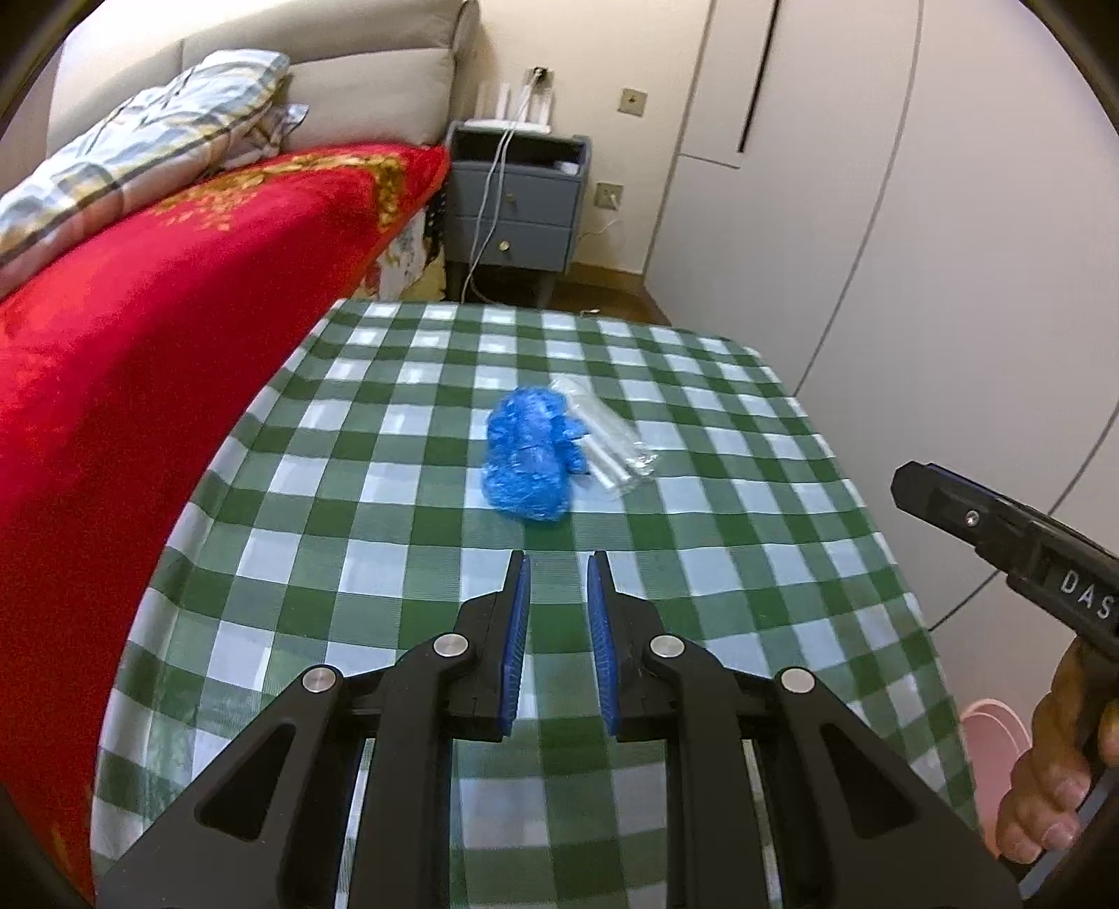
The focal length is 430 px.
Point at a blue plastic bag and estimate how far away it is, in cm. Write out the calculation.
Position in the image: (530, 433)
Edges: (488, 448), (585, 458)
Size in the image = √((585 − 488)² + (458 − 448)²) = 98 px
Actual size ≈ 5.6 cm
Distance = focal length × actual size ÷ size in the image = 430 × 5.6 ÷ 98 = 24.6 cm
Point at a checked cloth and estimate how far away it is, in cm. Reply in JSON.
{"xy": [336, 535], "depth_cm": 20.0}
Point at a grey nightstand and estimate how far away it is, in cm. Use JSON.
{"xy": [542, 200], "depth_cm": 89.5}
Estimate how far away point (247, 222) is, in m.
0.248
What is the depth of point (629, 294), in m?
1.417
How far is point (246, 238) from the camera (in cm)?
23.8
